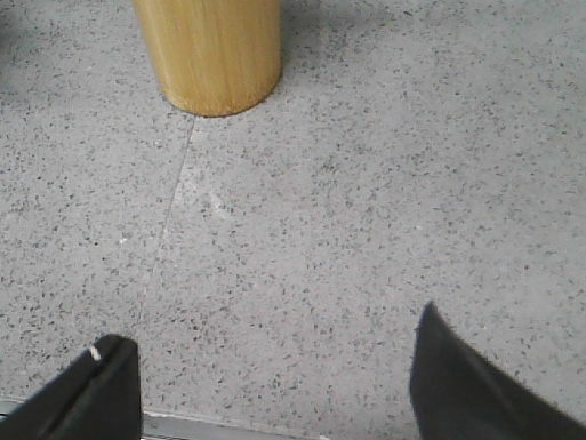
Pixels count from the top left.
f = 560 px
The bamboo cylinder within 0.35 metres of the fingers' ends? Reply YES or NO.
YES
